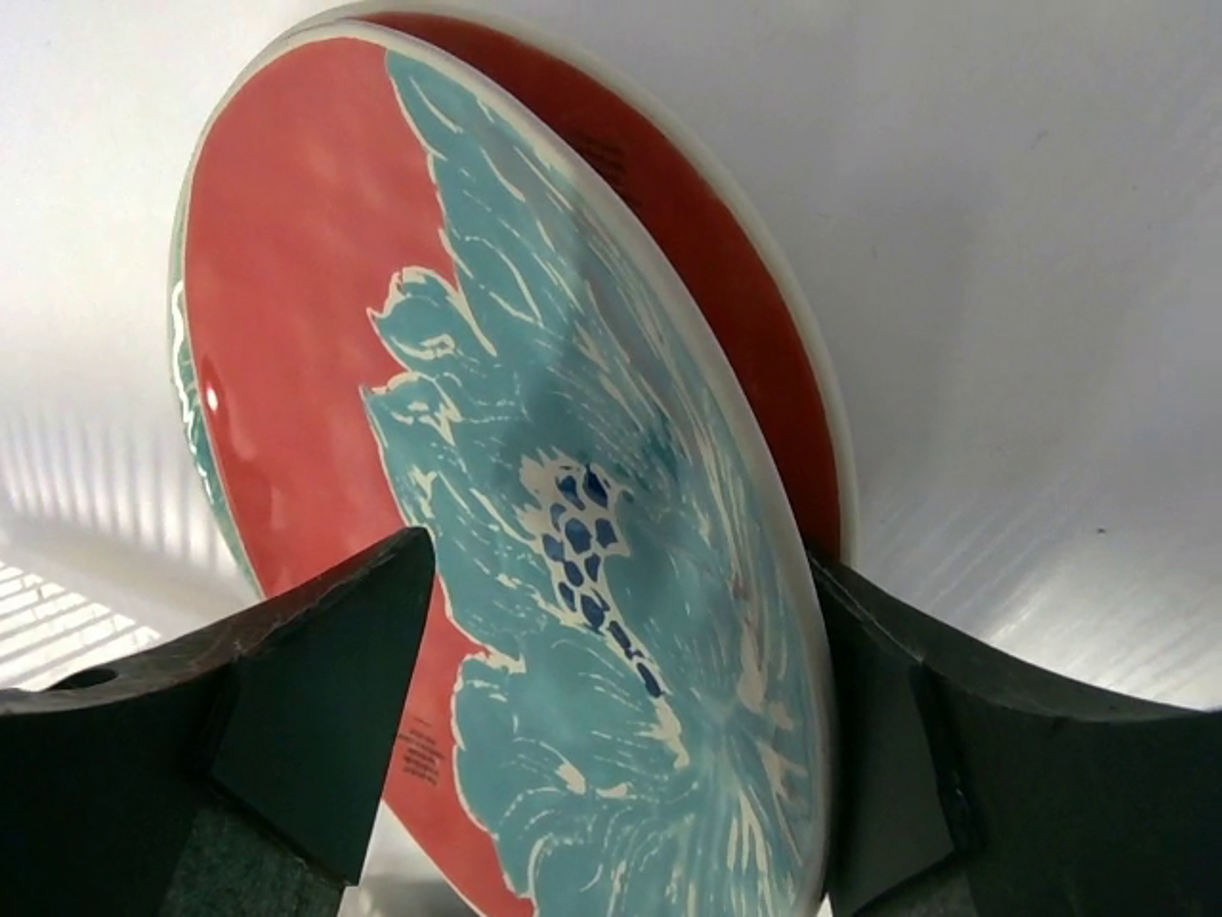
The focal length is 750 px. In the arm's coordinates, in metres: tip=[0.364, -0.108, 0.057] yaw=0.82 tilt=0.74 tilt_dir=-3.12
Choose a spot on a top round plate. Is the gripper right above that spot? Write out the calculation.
Top round plate: at (535, 383)
Where the gripper would land: (605, 544)
Offset right in the image ≈ -0.017 m
Offset up in the image ≈ 0.031 m
Image right, in the arm's axes = (cos(yaw), sin(yaw)) = (cos(0.82), sin(0.82)) = (0.682, 0.731)
Image up, in the arm's axes = (-sin(yaw), cos(yaw)) = (-0.731, 0.682)
Move = offset right * image right + offset up * image up = -0.017 * (0.682, 0.731) + 0.031 * (-0.731, 0.682) = (-0.034, 0.009) m
New position = tip + move = (0.364, -0.108) + (-0.034, 0.009) = (0.330, -0.099) m
Length of the move = sqrt((-0.034)^2 + 0.009^2) = 0.035 m
Lined up (within 0.02 m)? 0.035 >= 0.02, so no
